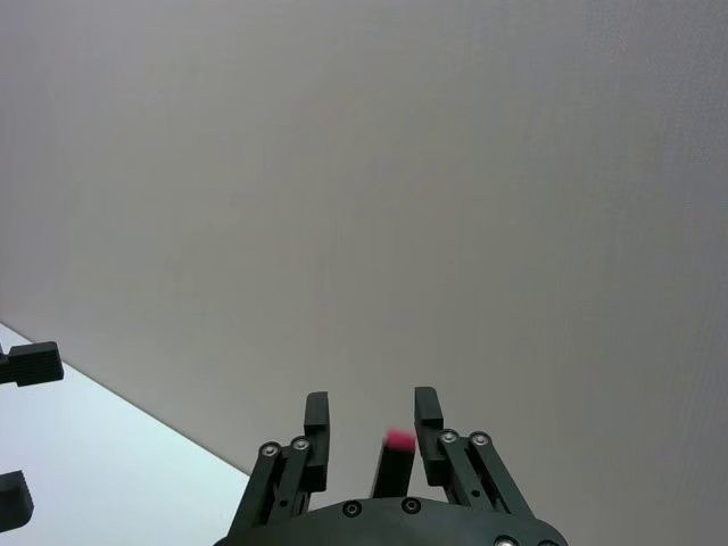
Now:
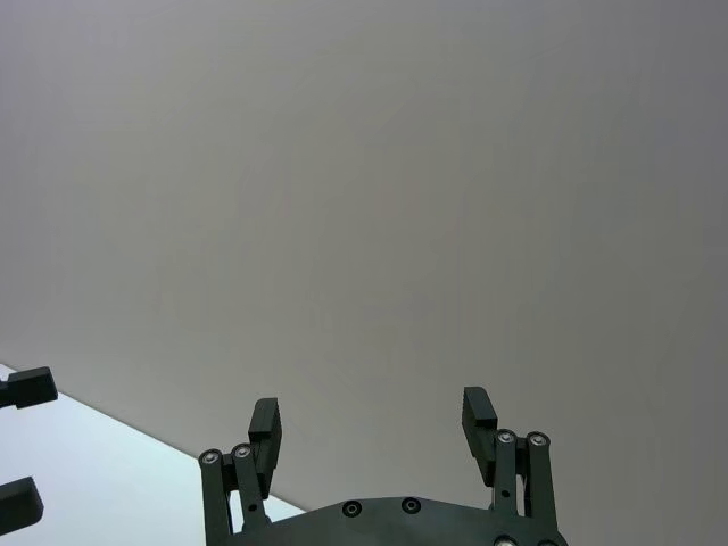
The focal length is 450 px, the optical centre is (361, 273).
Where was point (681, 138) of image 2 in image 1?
out of view
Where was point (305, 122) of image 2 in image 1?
[355, 93]
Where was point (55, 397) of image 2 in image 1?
[59, 377]
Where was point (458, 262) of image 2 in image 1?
[521, 259]
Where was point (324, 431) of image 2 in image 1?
[348, 435]
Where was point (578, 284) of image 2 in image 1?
[666, 295]
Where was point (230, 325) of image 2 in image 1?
[254, 312]
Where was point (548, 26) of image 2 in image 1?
out of view
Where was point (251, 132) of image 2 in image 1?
[294, 102]
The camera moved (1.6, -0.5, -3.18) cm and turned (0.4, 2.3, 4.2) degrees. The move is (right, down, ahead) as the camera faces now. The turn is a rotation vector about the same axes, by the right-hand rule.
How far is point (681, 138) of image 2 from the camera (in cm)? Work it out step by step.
Same point in image 1: out of view, so can't triangulate
Estimated depth ≈ 21.0 cm
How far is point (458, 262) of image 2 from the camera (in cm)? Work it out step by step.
Same point in image 1: (521, 259)
Lens distortion: small
Corrected for the turn = (521, 259) rotated by (-0.4, -2.3, -4.2) degrees = (500, 251)
Shift in x = 500 − 458 = 42 px
Pixels from centre = 500 − 361 = 139 px
Depth = (focal length × move right − pixels from centre × move ahead) ÷ shift = (450 × 1.6 − 139 × (-3.18)) ÷ 42 = (720 − (-442.02)) ÷ 42 = 1162.02 ÷ 42 = 27.7 cm
